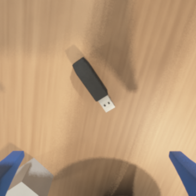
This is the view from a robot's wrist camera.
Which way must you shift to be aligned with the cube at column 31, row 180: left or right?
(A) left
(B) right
(A) left
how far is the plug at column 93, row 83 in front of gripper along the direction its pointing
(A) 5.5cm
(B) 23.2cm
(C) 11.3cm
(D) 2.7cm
(D) 2.7cm
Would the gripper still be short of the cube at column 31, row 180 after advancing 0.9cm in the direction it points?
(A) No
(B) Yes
(B) Yes
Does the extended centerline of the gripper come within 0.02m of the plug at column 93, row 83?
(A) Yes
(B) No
(B) No
